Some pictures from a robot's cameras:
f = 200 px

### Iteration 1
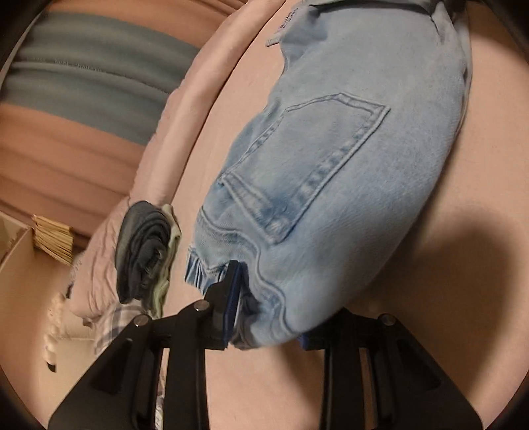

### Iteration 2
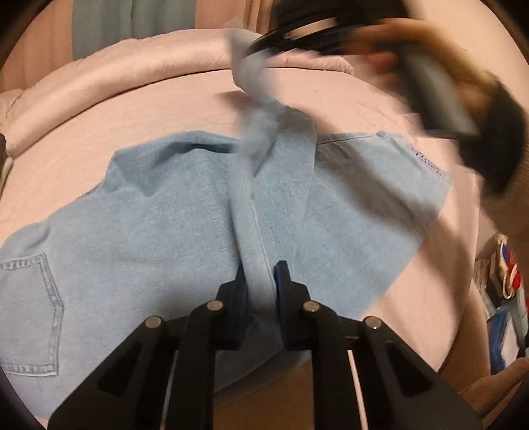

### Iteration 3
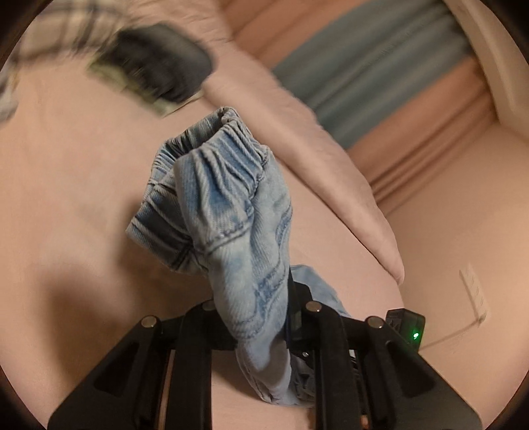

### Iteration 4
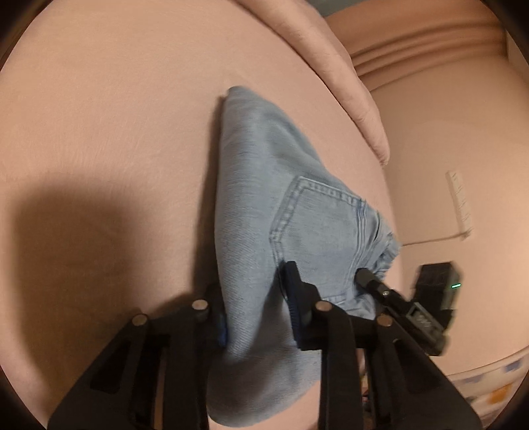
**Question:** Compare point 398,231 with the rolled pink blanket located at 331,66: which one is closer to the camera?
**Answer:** the rolled pink blanket located at 331,66

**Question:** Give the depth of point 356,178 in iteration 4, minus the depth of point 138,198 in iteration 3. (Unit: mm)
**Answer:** 191 mm

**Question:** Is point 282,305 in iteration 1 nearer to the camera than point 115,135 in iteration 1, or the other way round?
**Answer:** point 282,305 in iteration 1

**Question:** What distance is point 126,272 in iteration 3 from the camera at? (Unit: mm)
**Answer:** approximately 155 mm

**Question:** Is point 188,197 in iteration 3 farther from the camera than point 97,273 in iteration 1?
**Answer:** no

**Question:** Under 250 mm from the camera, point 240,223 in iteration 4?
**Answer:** yes

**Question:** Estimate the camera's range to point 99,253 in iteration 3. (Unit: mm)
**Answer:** approximately 143 mm

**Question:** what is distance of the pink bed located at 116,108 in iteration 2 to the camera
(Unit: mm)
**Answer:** approximately 270 mm

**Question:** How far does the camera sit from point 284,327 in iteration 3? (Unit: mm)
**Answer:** approximately 78 mm

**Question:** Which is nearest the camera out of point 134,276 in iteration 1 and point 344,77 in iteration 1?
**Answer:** point 344,77 in iteration 1

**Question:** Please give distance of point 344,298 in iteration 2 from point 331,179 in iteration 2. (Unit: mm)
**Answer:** approximately 112 mm

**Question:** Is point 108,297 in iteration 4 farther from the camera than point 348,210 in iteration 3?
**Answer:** no

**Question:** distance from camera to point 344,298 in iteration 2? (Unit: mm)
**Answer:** approximately 121 mm

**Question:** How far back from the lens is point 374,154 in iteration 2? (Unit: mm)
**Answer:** approximately 230 mm

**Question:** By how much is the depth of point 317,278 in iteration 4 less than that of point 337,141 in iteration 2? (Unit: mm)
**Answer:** 83 mm

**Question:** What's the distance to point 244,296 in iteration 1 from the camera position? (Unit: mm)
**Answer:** approximately 102 mm

